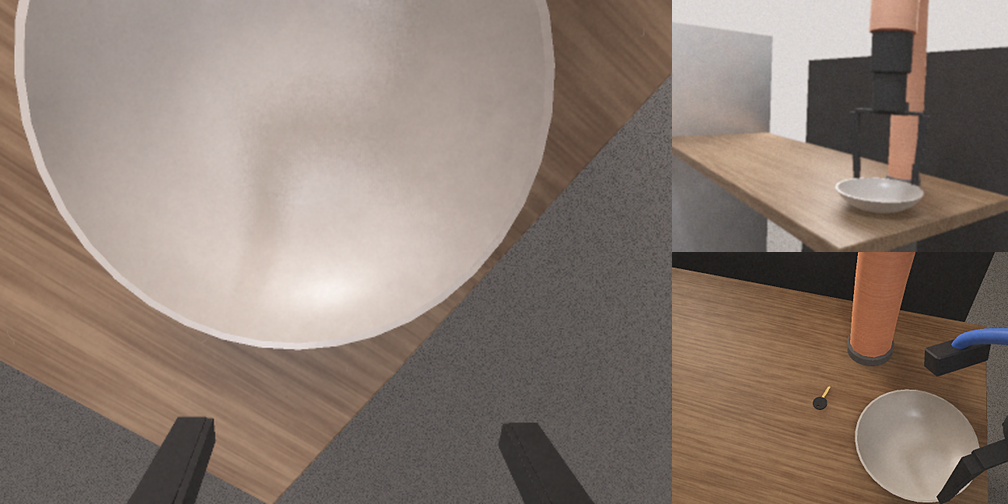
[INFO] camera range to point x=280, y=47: 168 mm
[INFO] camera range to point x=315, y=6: 163 mm
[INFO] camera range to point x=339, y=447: 1364 mm
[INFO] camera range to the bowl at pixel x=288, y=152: 181 mm
